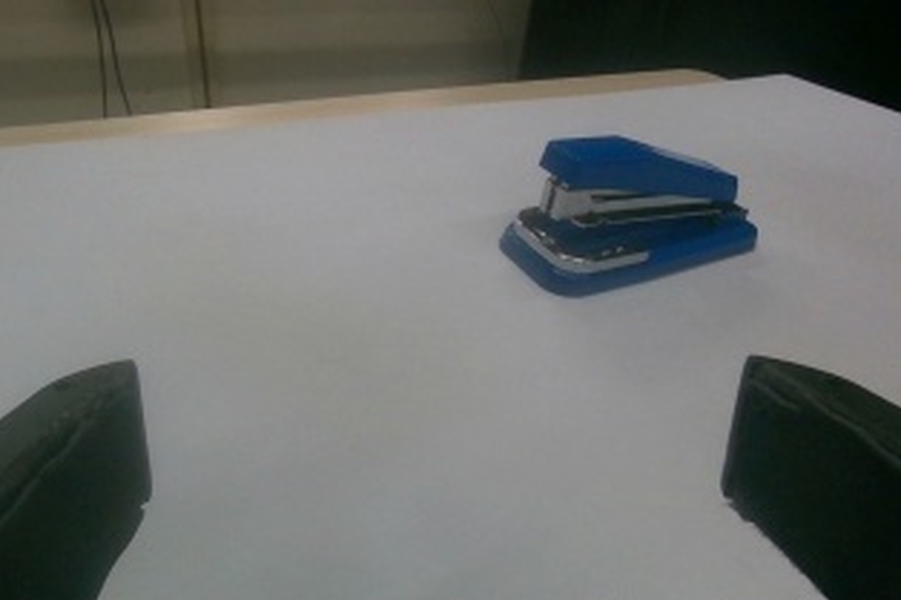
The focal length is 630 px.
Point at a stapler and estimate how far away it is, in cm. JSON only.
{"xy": [638, 216], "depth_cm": 29.1}
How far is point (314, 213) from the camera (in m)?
0.326
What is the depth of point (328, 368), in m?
0.234
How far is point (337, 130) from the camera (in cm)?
41.2
